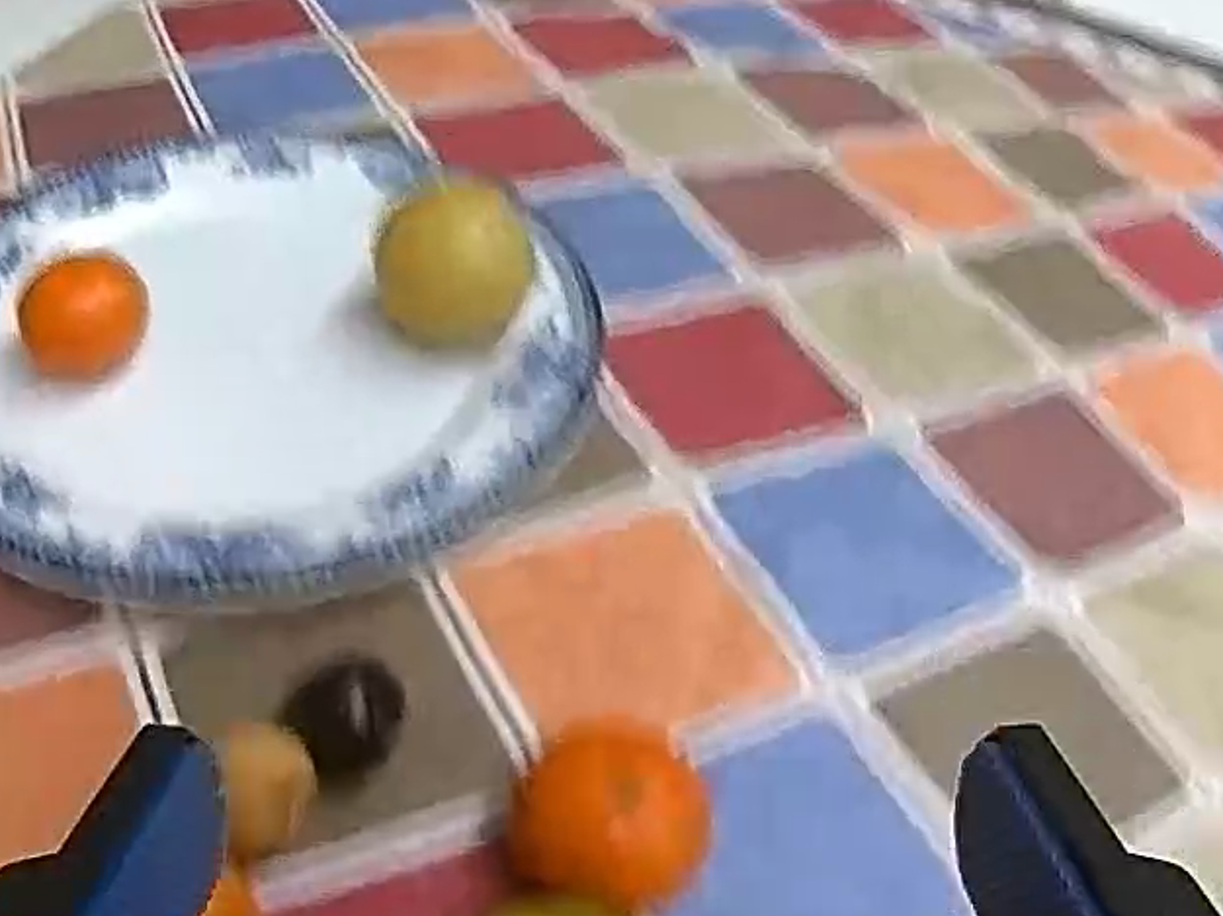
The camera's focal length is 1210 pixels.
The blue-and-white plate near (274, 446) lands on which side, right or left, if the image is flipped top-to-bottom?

left

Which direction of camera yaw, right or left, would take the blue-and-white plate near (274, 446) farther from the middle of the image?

right

